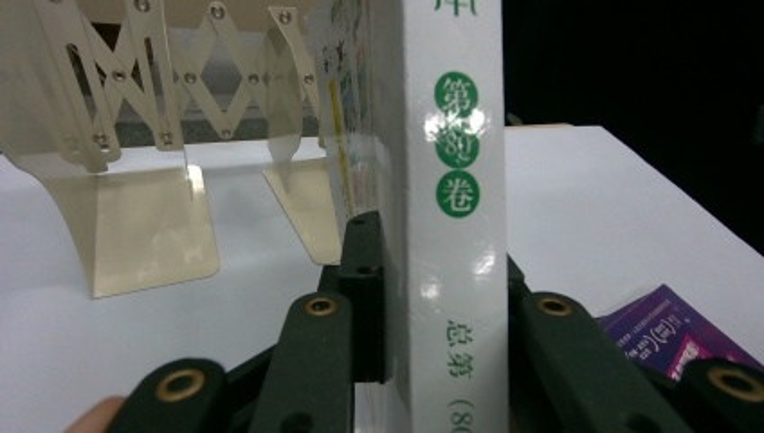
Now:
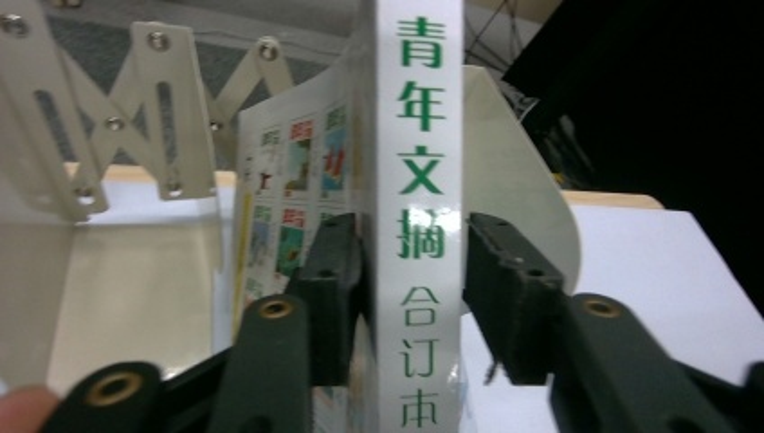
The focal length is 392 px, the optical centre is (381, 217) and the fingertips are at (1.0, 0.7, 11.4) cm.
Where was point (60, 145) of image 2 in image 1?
[85, 94]
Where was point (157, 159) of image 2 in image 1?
[152, 110]
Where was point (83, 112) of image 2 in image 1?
[98, 65]
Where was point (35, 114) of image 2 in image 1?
[67, 65]
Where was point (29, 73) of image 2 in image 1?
[62, 28]
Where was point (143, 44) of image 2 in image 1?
[132, 4]
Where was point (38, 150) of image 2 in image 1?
[70, 99]
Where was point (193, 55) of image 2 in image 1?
[163, 14]
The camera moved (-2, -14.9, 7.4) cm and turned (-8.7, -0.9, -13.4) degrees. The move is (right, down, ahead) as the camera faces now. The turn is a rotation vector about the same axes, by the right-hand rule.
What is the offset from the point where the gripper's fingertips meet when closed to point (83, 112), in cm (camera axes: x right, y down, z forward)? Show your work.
In image 1: (98, 65)
Lens distortion: small
Corrected for the turn = (98, 65) rotated by (8.7, 0.9, 13.4) degrees = (136, -74)
Shift in y = -74 - 112 = -186 px
Pixels from centre = -74 - 217 = -291 px
Depth = (focal length · move down - pixels from centre · move ahead) / shift = (392 · (-14.9) - (-291) · 7.4) / (-186) = (-5840.8 - (-2153.4)) / (-186) = -3687.4 / (-186) = 19.8 cm
Right of the camera = (x - centre x) · depth / focal length = (83 - 381) · 19.8 / 392 = -15.1 cm
Down from the camera = (y - centre y) · depth / focal length = (112 - 217) · 19.8 / 392 = -5.3 cm
Offset = (right, down, depth) - fingertips = (-15.1, -5.3, 19.8) - (1.0, 0.7, 11.4) = (-16.1, -6.0, 8.4) cm
Between the fingers? no
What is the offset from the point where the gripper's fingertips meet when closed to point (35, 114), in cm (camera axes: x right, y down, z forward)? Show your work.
In image 1: (67, 65)
Lens distortion: small
Corrected for the turn = (67, 65) rotated by (8.7, 0.9, 13.4) degrees = (103, -82)
Shift in y = -82 - 114 = -196 px
Pixels from centre = -82 - 217 = -299 px
Depth = (focal length · move down - pixels from centre · move ahead) / shift = (392 · (-14.9) - (-299) · 7.4) / (-196) = (-5840.8 - (-2212.6)) / (-196) = -3628.2 / (-196) = 18.5 cm
Right of the camera ≈ -16.5 cm
Down from the camera ≈ -4.9 cm
Offset = (right, down, depth) - fingertips = (-16.5, -4.9, 18.5) - (1.0, 0.7, 11.4) = (-17.5, -5.6, 7.1) cm
Between the fingers? no
